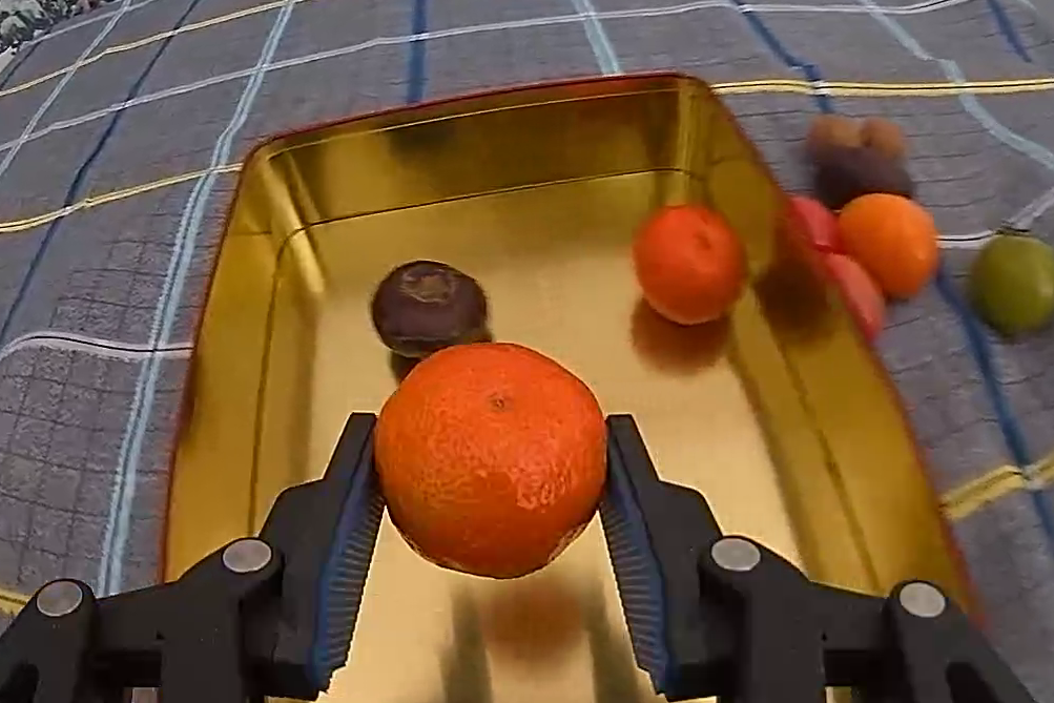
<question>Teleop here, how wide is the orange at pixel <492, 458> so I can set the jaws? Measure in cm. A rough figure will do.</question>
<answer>4 cm</answer>
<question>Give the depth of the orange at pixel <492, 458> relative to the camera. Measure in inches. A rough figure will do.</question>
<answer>4 in</answer>
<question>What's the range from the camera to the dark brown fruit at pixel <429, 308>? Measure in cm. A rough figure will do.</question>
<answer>20 cm</answer>
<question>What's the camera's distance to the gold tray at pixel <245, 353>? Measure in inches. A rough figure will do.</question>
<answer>8 in</answer>
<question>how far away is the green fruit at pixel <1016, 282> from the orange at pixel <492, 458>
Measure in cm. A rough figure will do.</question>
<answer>21 cm</answer>
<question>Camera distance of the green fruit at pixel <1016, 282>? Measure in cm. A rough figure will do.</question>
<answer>18 cm</answer>
